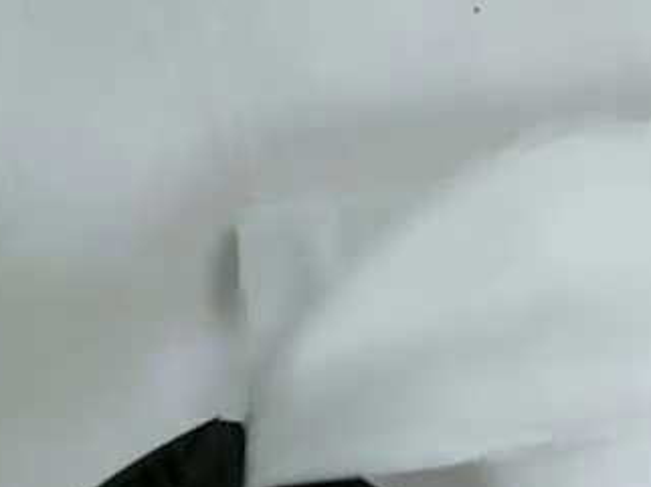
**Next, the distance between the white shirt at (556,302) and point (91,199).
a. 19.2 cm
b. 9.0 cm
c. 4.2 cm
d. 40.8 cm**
b

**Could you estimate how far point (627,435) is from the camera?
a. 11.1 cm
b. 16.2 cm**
b

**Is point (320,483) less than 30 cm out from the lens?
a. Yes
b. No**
a

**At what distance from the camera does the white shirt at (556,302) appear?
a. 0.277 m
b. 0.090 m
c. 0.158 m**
c

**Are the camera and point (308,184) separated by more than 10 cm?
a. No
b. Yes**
b

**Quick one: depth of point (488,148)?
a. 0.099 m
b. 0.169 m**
b

